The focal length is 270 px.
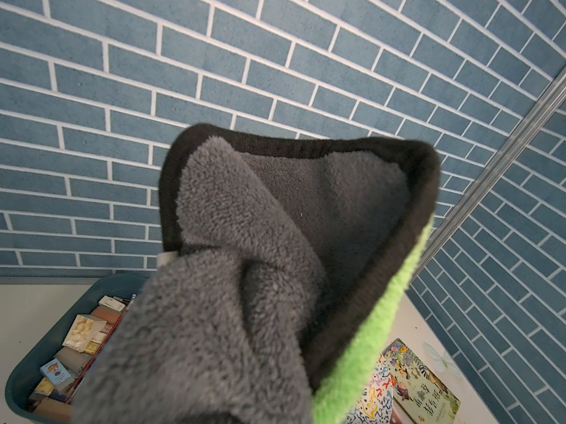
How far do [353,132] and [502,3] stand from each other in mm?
317

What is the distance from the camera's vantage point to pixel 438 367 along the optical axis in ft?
2.239

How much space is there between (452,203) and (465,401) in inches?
19.55

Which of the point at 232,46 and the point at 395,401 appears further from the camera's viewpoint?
the point at 395,401

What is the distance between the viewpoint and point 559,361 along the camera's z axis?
1.883 ft

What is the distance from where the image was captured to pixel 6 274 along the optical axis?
0.469 meters

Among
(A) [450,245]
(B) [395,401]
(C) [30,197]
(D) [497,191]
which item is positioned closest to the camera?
(C) [30,197]

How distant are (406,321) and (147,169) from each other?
0.771 metres

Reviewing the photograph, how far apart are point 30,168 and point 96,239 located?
14.9 centimetres

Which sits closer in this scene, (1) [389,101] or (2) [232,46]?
(2) [232,46]

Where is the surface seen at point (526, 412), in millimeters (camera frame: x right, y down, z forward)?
(591, 454, 608)

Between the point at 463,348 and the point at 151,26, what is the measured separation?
1.000 metres

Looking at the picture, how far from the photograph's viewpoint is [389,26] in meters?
0.456

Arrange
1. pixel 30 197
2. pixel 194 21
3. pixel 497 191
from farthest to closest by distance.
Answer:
pixel 497 191 → pixel 30 197 → pixel 194 21

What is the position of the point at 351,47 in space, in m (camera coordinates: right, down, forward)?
(0.113, -0.251, 0.456)

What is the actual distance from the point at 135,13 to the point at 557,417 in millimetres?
1051

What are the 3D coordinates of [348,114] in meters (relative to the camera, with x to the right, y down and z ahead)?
(0.126, -0.174, 0.526)

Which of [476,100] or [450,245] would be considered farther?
[450,245]

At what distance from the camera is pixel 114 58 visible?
14.00 inches

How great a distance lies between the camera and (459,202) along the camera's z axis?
0.803 meters

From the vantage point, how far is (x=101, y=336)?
0.441 meters

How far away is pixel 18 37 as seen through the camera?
0.315 meters

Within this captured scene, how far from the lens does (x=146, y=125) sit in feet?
1.361
